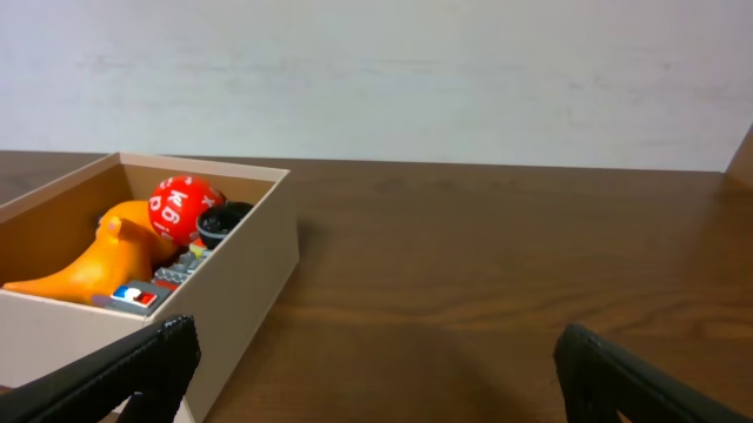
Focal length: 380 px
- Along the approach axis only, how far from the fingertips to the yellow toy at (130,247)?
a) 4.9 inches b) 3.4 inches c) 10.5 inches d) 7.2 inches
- d
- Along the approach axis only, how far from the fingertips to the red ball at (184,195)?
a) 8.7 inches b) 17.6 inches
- a
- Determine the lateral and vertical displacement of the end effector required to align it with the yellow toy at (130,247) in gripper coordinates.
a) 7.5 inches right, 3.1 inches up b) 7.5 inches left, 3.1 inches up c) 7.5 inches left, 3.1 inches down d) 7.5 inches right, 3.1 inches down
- c
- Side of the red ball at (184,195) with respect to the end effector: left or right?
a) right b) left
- b
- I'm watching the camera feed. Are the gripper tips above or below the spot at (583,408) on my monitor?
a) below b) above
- b
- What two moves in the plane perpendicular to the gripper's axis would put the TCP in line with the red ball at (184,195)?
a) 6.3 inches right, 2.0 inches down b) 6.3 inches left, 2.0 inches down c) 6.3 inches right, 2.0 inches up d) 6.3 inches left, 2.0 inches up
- b
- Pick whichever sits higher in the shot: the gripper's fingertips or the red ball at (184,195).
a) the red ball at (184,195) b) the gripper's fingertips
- a
